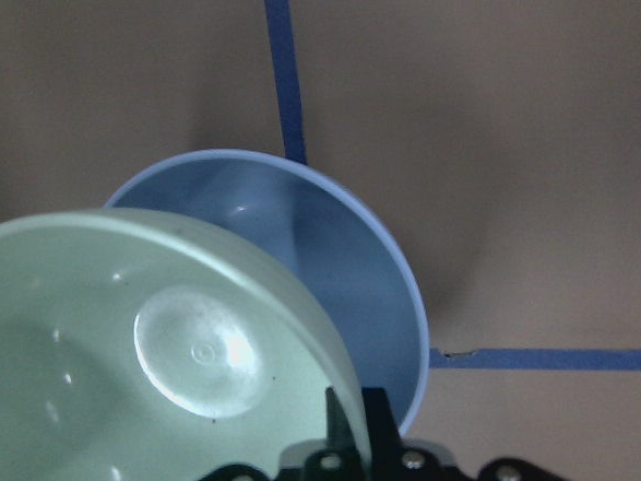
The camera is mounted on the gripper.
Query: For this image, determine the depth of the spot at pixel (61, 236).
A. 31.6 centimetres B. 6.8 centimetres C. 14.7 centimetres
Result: C.
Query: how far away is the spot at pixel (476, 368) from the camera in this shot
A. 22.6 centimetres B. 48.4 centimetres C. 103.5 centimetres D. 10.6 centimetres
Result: A.
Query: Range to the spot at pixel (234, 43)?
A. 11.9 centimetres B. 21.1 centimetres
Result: B.
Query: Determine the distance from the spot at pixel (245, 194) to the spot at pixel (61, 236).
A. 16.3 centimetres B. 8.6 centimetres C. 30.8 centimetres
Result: B.
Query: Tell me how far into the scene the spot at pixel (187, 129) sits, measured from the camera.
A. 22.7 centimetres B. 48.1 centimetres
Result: A.
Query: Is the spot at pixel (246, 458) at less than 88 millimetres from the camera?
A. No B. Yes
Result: A.
